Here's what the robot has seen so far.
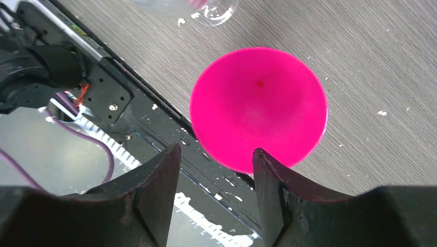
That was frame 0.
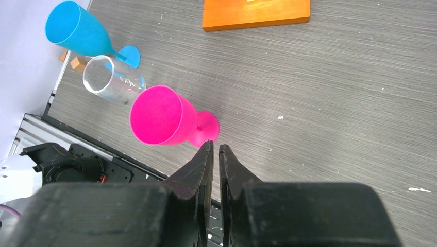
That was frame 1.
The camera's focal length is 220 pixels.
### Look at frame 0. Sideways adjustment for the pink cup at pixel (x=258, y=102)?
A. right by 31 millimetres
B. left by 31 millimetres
A

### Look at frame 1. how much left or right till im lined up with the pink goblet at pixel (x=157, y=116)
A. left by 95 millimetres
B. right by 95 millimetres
A

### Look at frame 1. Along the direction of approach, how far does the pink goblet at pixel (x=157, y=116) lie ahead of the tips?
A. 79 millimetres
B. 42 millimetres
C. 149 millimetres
C

